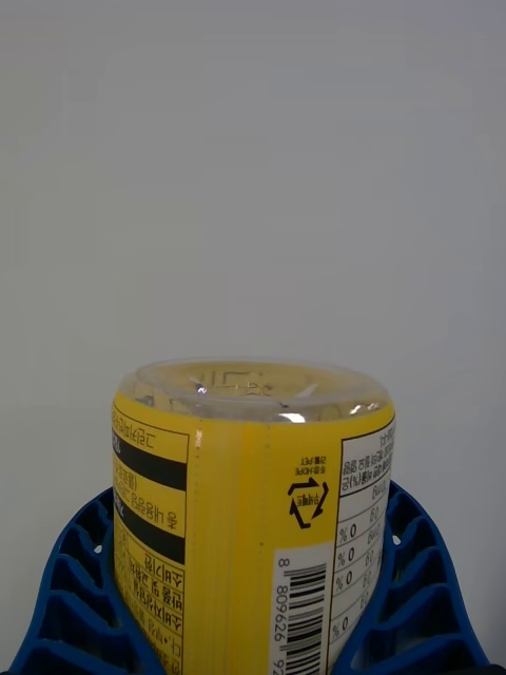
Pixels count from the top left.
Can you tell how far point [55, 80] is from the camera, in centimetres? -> 21.4 cm
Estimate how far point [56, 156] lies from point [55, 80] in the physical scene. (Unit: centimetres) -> 4.1 cm
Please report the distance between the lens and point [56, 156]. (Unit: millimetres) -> 212 mm
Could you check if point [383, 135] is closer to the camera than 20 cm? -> no
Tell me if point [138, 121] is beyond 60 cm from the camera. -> no
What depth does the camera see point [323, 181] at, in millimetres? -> 255 mm
